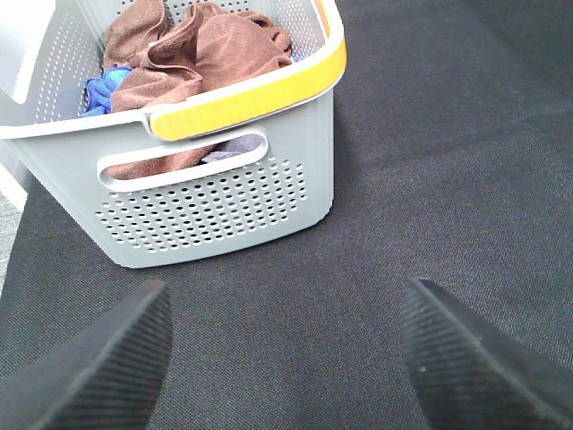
**Question:** Operator question: how far should I jog the arm left/right and up/down to center on the brown towel at (193, 49), in inches? Reply in plain English.
**Answer:** Translate 3.6 inches left and 1.9 inches up.

**Question:** Along the gripper's forward direction, how far do the fingertips have left to the brown towel at (193, 49), in inches? Reply in plain English.
**Answer:** I'd say 15.8 inches.

**Question:** Does the grey perforated basket at (218, 210) appear on the left or right relative to the tool tip? Reply in plain English.
**Answer:** Hmm, left.

